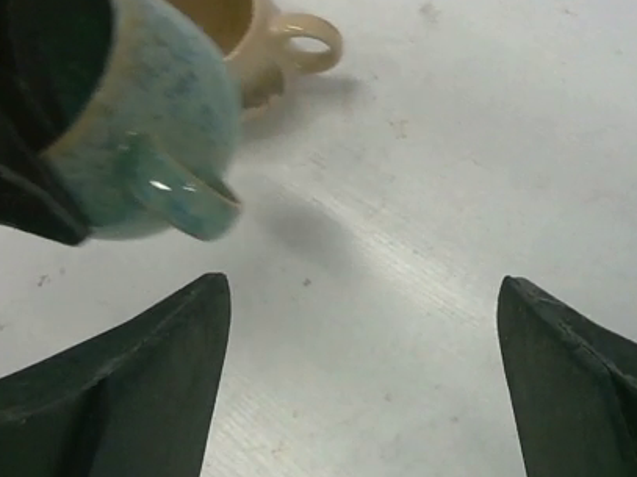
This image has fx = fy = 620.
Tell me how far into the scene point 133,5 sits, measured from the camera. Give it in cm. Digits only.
23.2
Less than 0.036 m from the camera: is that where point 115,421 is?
nope
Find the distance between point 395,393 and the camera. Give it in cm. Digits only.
39.4
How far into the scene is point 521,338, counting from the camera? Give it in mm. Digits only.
127
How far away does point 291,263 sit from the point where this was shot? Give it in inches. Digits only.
17.0
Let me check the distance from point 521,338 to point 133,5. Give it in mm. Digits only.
187
